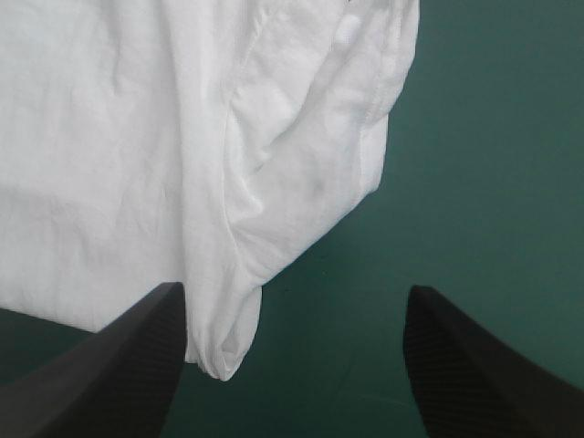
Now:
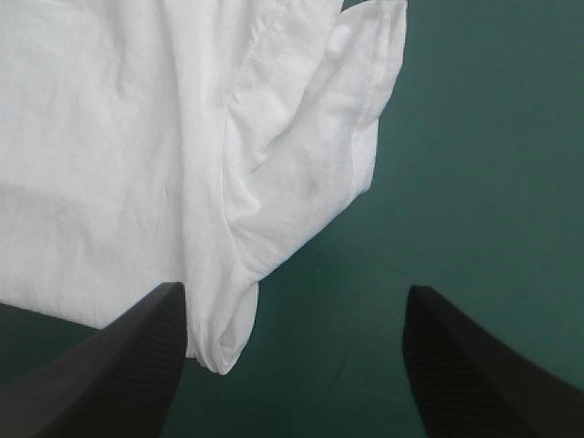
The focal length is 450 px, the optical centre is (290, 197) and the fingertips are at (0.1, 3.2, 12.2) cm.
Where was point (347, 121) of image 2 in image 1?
[355, 118]
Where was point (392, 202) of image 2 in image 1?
[402, 202]
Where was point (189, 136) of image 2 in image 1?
[188, 134]
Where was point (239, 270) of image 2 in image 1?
[241, 274]
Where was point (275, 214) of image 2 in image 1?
[278, 216]
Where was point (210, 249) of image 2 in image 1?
[211, 253]
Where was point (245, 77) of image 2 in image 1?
[247, 71]
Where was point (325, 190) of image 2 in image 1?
[331, 190]
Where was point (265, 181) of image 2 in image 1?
[269, 181]
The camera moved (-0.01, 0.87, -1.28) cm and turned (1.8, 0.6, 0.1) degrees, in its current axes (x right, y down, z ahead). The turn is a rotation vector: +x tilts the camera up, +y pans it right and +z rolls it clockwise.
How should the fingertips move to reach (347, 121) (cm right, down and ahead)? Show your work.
Match in image 1: (355, 118)
Lens distortion: small
Corrected for the turn = (355, 118) rotated by (-1.8, -0.6, -0.1) degrees = (350, 132)
Shift in y = 132 - 121 = 11 px
Pixels from centre = 132 - 197 = -65 px
Depth = (focal length * move down - pixels from centre * move ahead) / shift = (450 * 0.87 - (-65) * (-1.28)) / 11 = (391.5 - 83.2) / 11 = 308.3 / 11 = 28.0 cm
Right of the camera = (x - centre x) * depth / focal length = (347 - 290) * 28.0 / 450 = 3.5 cm
Down from the camera = (y - centre y) * depth / focal length = (121 - 197) * 28.0 / 450 = -4.7 cm
Offset = (right, down, depth) - fingertips = (3.5, -4.7, 28.0) - (0.1, 3.2, 12.2) = (3.4, -7.9, 15.8) cm
Would the fingertips close on that exact spot? no
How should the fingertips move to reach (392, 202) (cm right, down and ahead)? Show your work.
Match in image 1: (402, 202)
Lens distortion: small
Corrected for the turn = (402, 202) rotated by (-1.8, -0.6, -0.1) degrees = (397, 216)
Shift in y = 216 - 202 = 14 px
Pixels from centre = 216 - 197 = 19 px
Depth = (focal length * move down - pixels from centre * move ahead) / shift = (450 * 0.87 - 19 * (-1.28)) / 14 = (391.5 - (-24.32)) / 14 = 415.82 / 14 = 29.7 cm
Right of the camera = (x - centre x) * depth / focal length = (392 - 290) * 29.7 / 450 = 6.7 cm
Down from the camera = (y - centre y) * depth / focal length = (202 - 197) * 29.7 / 450 = 0.3 cm
Offset = (right, down, depth) - fingertips = (6.7, 0.3, 29.7) - (0.1, 3.2, 12.2) = (6.6, -2.9, 17.5) cm
Would the fingertips close on that exact spot? no
